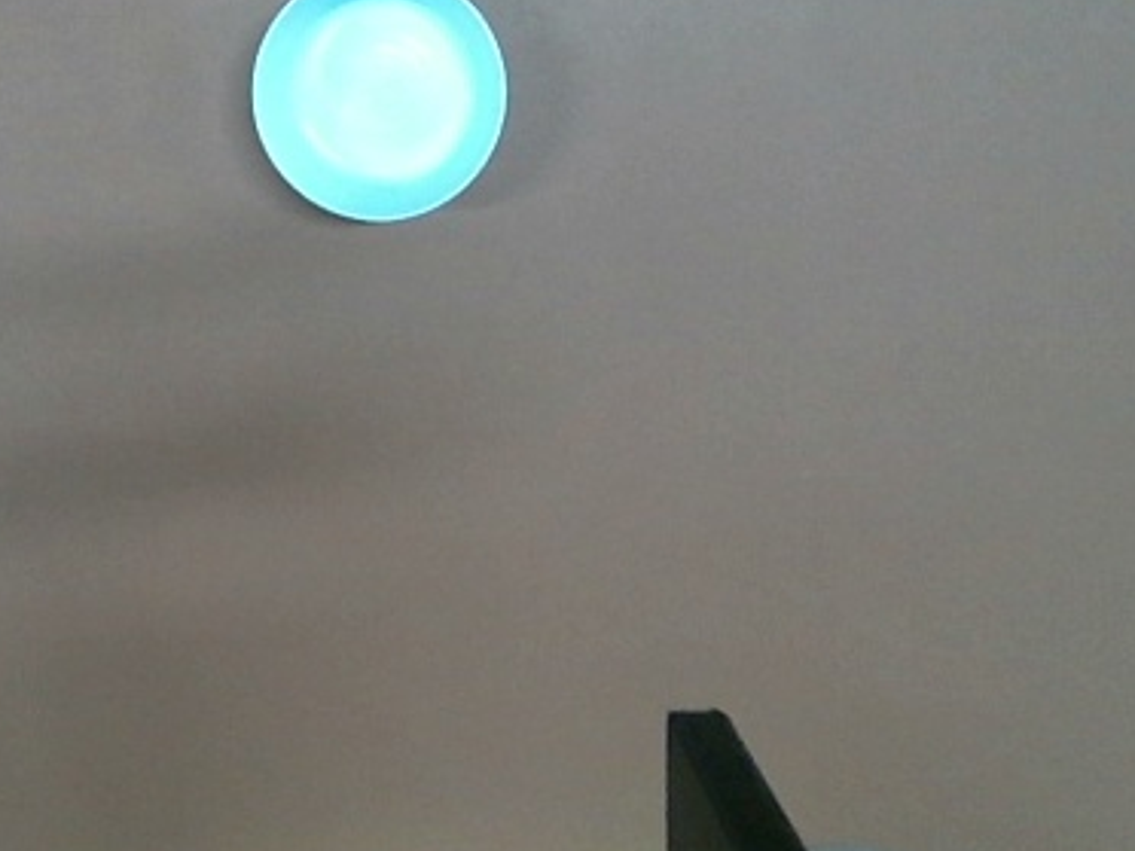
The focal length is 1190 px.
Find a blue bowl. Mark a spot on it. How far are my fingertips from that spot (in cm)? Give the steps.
Where the fingertips would meet: at (320, 733), depth ≈ 16.4 cm
Blue bowl: at (376, 99), depth ≈ 59.8 cm
Ahead = object depth − fingertip depth = 59.8 − 16.4 = 43.4 cm
Right of the fingertips ≈ 0.0 cm
Down from the fingertips ≈ -16.3 cm
Distance = √(ahead² + right² + down²) = √(43.4² + 0.0² + (-16.3)²) = 46.4 cm
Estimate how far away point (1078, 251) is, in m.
0.606
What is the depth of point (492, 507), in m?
0.647
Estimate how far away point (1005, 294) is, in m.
0.612
